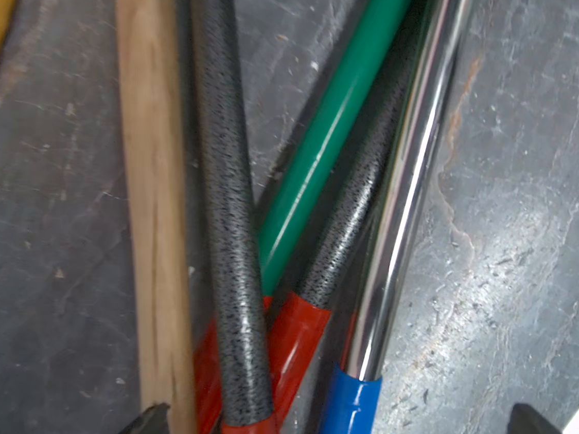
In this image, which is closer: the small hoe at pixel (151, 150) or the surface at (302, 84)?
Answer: Comparing the small hoe at pixel (151, 150) with the surface at (302, 84), the nearer to the camera is the small hoe at pixel (151, 150).
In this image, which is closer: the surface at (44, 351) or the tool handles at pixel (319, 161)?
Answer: Looking at the surface at (44, 351) and the tool handles at pixel (319, 161), the camera sits closer to the tool handles at pixel (319, 161).
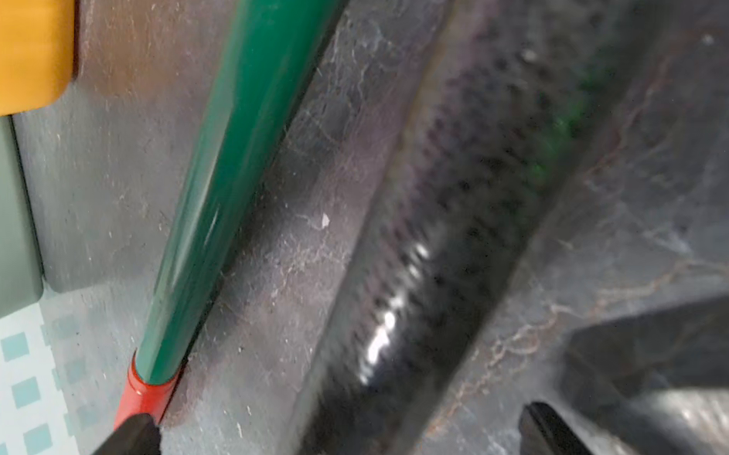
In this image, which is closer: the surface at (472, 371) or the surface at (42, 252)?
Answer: Comparing the surface at (472, 371) with the surface at (42, 252), the nearer to the camera is the surface at (472, 371).
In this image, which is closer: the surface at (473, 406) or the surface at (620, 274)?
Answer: Looking at the surface at (473, 406) and the surface at (620, 274), the camera sits closer to the surface at (620, 274).
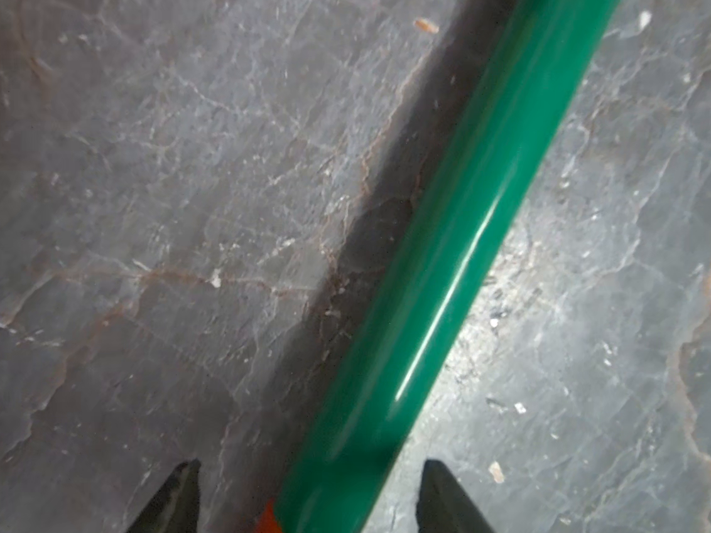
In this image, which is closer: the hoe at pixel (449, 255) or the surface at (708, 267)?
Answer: Comparing the hoe at pixel (449, 255) with the surface at (708, 267), the nearer to the camera is the hoe at pixel (449, 255).
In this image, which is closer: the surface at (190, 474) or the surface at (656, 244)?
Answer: Looking at the surface at (190, 474) and the surface at (656, 244), the camera sits closer to the surface at (190, 474).
